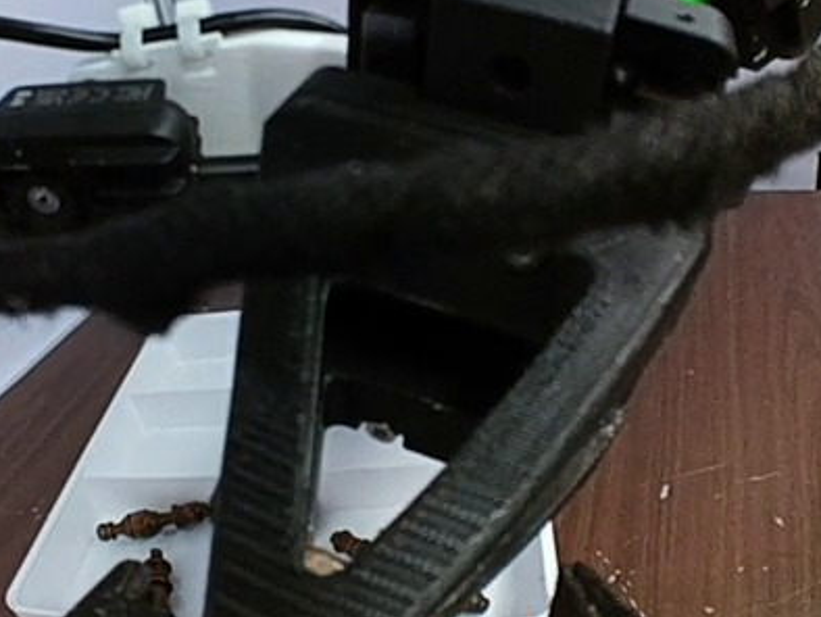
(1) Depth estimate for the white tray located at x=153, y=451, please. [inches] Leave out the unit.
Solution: 17.4
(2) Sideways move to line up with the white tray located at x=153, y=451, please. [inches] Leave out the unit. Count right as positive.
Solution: -5.2
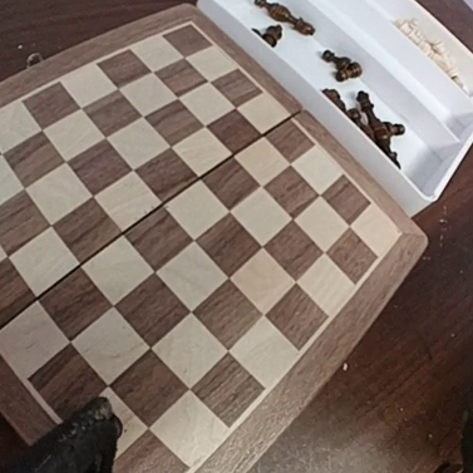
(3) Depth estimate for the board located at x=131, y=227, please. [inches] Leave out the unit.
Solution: 9.1
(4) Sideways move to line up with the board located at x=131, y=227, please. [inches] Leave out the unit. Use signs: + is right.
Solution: -3.6
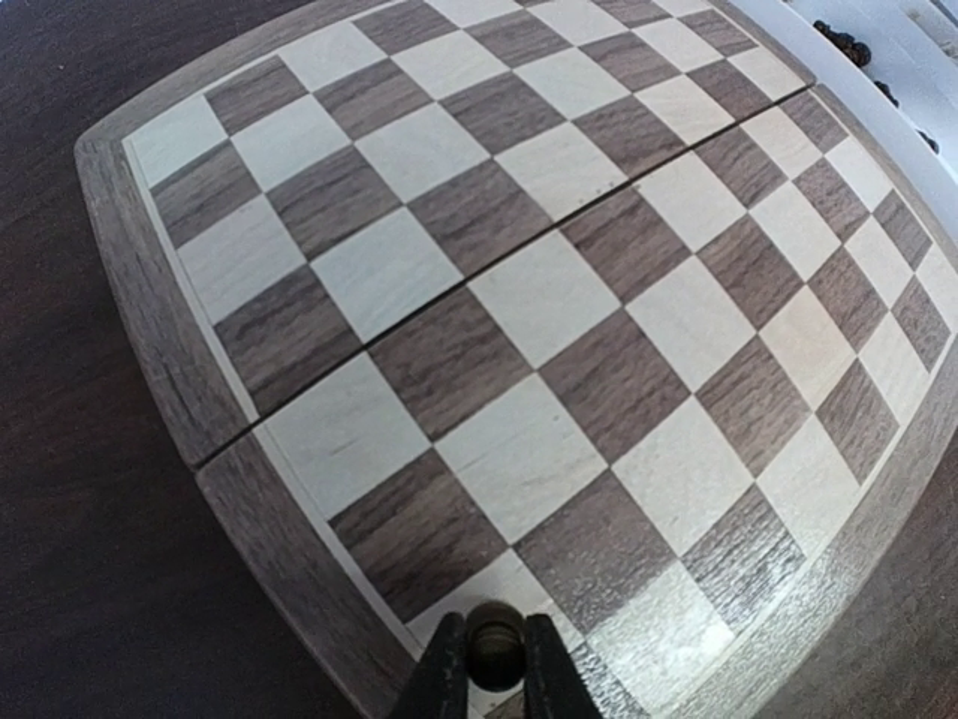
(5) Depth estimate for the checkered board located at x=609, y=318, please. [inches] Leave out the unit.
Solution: 5.1
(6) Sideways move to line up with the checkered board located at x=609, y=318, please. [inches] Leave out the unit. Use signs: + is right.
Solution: 1.1
